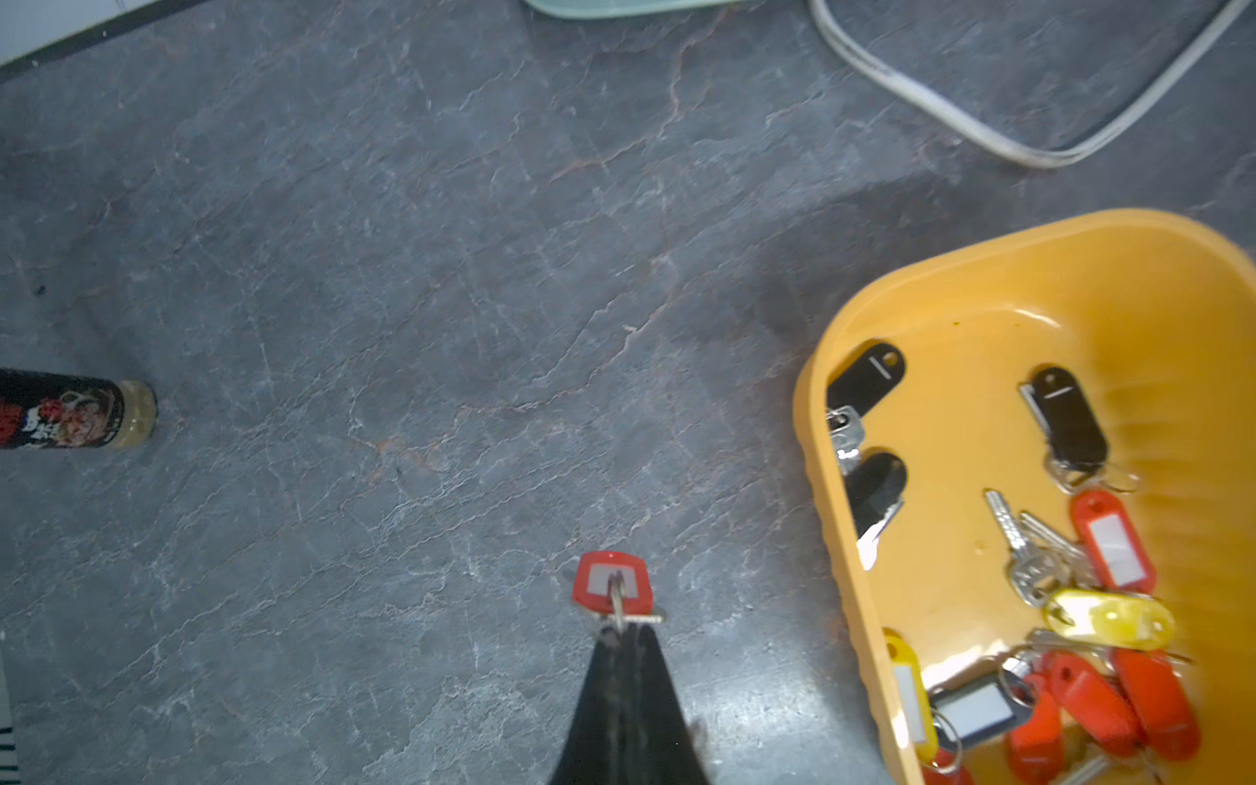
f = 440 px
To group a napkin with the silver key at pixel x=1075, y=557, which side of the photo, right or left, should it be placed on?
Right.
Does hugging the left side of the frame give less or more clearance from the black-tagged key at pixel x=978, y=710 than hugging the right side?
More.
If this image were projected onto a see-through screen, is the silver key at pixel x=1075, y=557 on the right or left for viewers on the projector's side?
Right.
